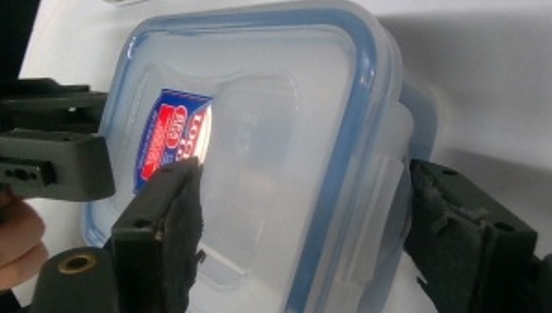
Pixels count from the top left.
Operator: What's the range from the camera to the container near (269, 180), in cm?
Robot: 8.2 cm
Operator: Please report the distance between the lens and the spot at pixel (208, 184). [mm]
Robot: 94 mm
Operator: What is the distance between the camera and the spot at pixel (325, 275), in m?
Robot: 0.072 m
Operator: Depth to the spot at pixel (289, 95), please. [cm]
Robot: 8.3 cm
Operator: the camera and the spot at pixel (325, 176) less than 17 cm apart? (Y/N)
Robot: Y
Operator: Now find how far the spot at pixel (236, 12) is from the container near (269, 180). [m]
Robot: 0.046 m
